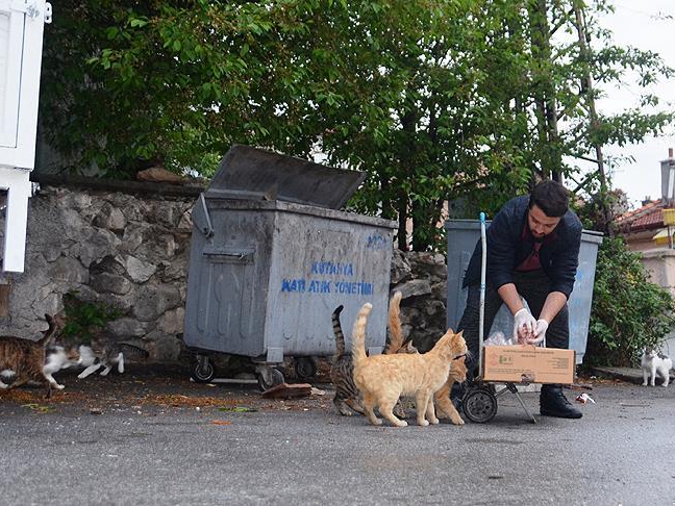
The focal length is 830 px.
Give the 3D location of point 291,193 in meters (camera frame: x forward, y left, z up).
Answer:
(8.28, 0.46, 0.60)

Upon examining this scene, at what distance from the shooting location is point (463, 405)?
5.67m

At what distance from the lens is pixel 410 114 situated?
1004 centimetres

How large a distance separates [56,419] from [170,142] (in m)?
3.92

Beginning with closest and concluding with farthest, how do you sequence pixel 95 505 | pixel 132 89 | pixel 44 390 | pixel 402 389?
pixel 95 505 < pixel 402 389 < pixel 44 390 < pixel 132 89

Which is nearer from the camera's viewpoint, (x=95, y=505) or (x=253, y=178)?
(x=95, y=505)

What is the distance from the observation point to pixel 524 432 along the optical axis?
520 cm

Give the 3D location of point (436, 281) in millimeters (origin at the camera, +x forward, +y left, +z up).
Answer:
(9783, -1174, -338)

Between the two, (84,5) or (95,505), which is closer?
(95,505)

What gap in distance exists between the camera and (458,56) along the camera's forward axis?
9.77 metres

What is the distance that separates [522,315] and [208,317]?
9.74 ft

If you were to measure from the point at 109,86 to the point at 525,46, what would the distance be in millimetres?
5114

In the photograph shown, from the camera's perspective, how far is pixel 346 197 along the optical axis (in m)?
8.64

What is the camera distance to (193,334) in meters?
7.44

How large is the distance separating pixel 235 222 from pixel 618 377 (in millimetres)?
5209

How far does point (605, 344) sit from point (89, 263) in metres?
6.12

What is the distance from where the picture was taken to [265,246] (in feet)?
22.9

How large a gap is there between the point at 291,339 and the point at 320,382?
1221 mm

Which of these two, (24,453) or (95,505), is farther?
(24,453)

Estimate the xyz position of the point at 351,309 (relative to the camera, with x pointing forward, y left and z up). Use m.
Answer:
(7.69, -0.13, -0.53)

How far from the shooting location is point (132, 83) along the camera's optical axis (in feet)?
24.7

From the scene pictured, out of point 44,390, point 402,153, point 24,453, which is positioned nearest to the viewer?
point 24,453

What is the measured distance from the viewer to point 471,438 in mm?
4803
